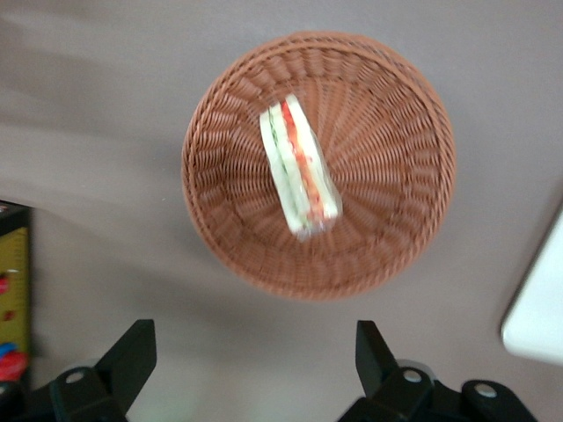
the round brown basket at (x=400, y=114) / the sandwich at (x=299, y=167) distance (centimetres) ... 14.2
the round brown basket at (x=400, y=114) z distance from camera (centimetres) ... 37.6
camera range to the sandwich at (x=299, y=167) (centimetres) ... 32.4
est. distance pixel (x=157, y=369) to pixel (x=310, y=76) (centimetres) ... 47.4
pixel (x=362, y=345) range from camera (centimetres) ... 13.3
